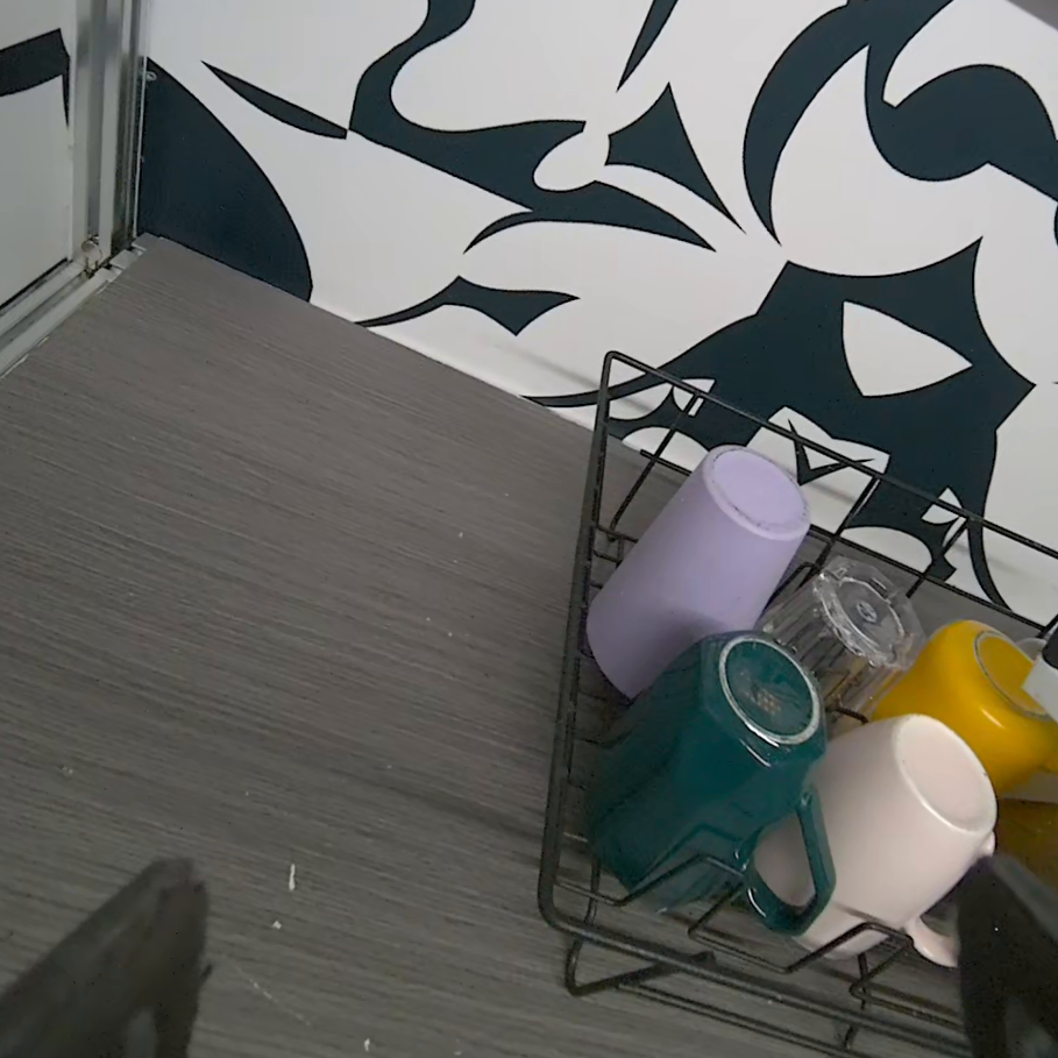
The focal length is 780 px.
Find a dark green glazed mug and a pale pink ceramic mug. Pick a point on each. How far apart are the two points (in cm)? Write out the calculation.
Dark green glazed mug: at (702, 772), depth ≈ 31.5 cm
Pale pink ceramic mug: at (904, 792), depth ≈ 33.2 cm
Gap across the image ≈ 9.0 cm
Depth gap = 33.2 − 31.5 = 1.7 cm
Distance = √(gap across the image² + depth gap²) = √(9.0² + 1.7²) = 9.2 cm
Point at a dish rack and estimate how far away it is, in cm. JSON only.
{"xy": [858, 1000], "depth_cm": 39.6}
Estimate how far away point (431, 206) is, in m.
0.586
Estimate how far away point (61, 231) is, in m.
0.574
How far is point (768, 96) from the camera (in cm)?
52.5
